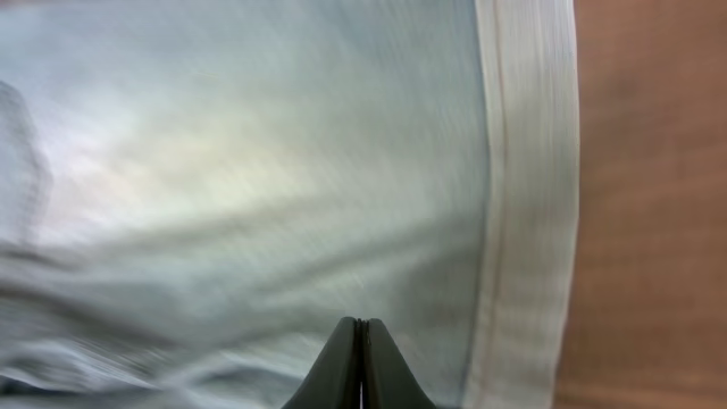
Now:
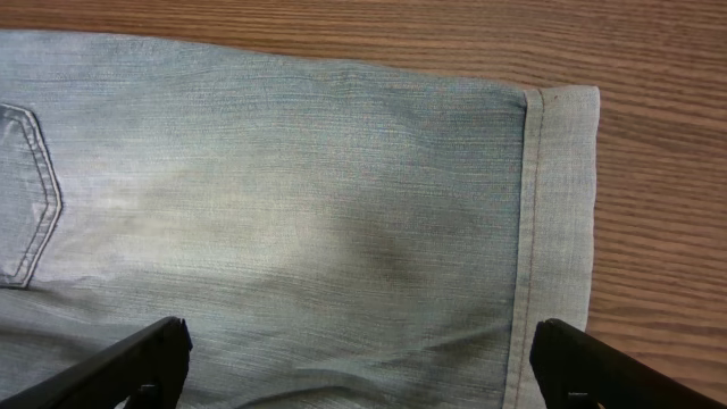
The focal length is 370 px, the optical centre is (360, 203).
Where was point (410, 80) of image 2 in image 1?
out of view
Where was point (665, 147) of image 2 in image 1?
out of view
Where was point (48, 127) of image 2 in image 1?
out of view
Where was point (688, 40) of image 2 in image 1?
out of view
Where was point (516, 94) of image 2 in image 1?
out of view
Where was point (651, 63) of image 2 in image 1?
out of view
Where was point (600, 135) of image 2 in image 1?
out of view
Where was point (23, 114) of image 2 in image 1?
out of view
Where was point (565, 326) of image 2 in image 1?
on the gripper
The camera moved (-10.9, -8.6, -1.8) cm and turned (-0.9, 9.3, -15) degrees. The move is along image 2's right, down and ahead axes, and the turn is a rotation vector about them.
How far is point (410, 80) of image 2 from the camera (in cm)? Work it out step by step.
Same point in image 1: out of view, so can't triangulate
Depth ≈ 20.5 cm
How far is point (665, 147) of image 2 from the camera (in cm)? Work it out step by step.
Same point in image 1: out of view, so can't triangulate
Depth ≈ 18.4 cm
